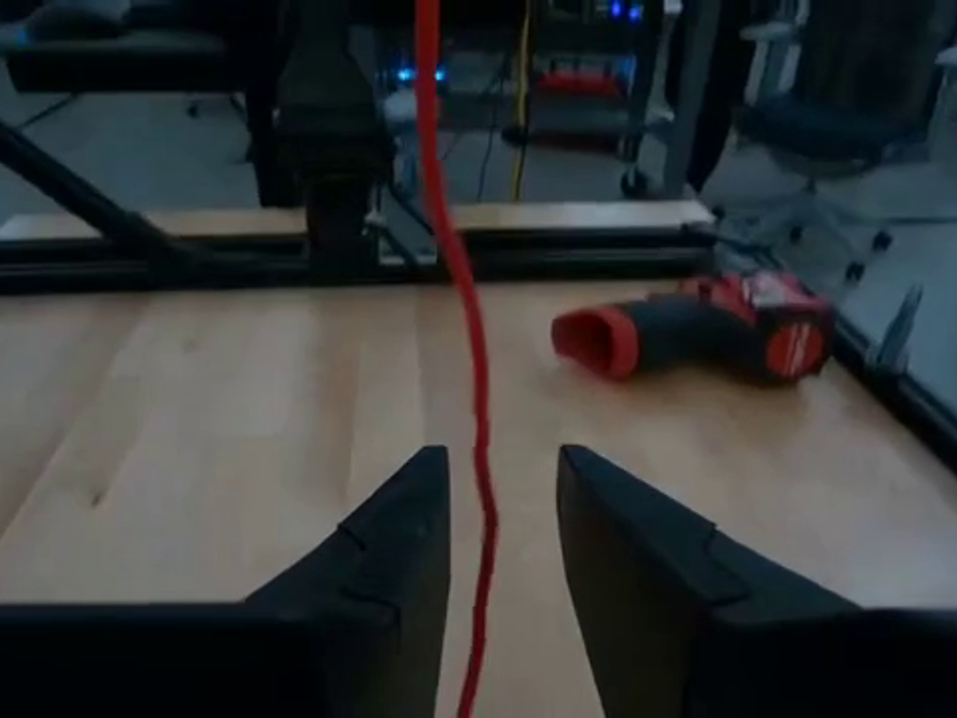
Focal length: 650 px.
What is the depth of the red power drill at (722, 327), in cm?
40.9
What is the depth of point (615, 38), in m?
2.900
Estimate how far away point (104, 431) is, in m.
0.389
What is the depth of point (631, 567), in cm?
7.1
